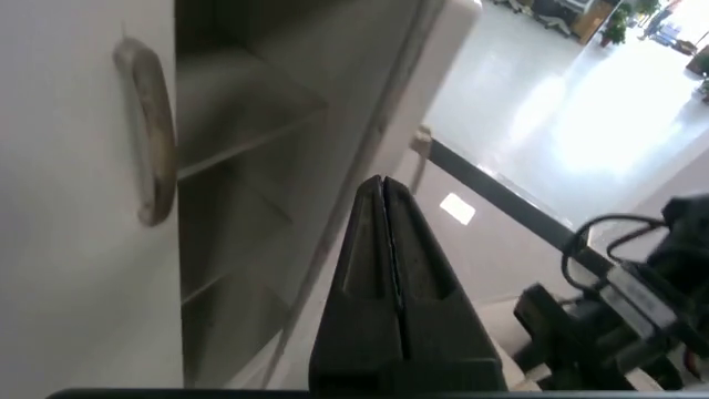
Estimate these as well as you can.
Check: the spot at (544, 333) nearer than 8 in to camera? no
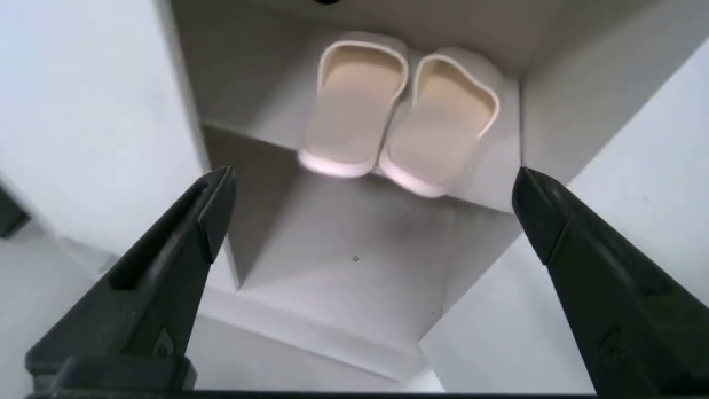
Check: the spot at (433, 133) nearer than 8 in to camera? no
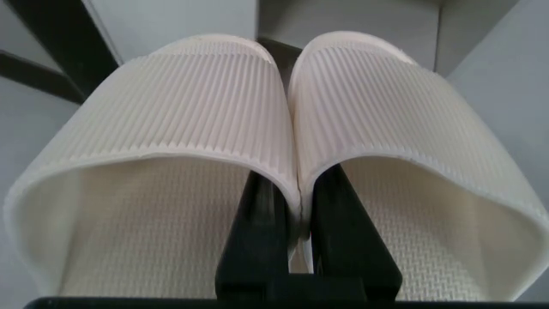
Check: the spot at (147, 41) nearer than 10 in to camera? no
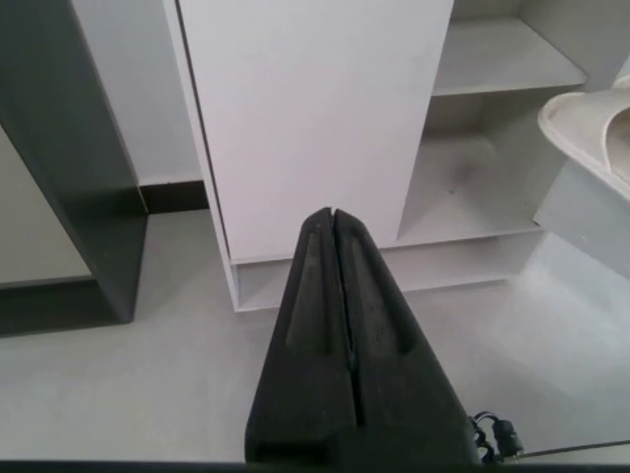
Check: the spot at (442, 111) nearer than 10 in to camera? no
